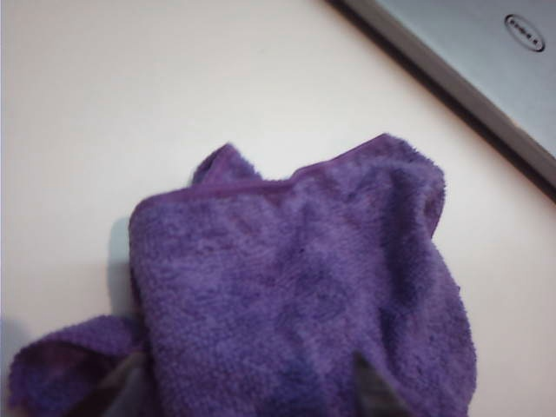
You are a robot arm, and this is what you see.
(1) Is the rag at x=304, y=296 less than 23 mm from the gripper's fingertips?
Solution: Nope
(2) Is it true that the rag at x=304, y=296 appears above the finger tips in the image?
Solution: Yep
